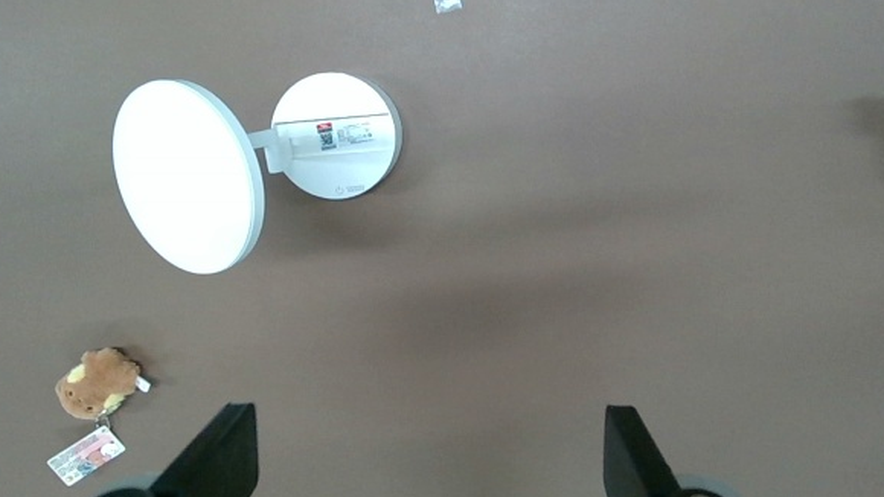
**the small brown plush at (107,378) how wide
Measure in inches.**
3.1 in

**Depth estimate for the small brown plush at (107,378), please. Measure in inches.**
24.0 in

